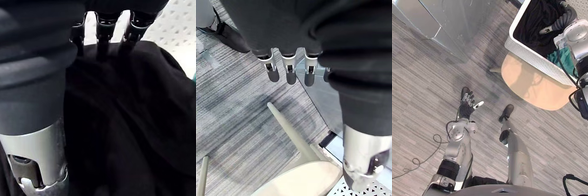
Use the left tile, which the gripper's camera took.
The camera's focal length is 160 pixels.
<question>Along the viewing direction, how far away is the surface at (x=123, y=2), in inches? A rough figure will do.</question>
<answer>3 inches.</answer>
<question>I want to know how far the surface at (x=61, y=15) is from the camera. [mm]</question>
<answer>49 millimetres.</answer>
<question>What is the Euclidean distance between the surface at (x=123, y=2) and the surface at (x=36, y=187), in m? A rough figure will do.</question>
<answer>0.09 metres.</answer>
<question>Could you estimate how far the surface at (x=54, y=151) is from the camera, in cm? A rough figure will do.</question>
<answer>7 centimetres.</answer>
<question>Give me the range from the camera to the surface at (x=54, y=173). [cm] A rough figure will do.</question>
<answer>7 centimetres.</answer>
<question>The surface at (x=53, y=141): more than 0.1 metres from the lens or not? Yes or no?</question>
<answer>No.</answer>
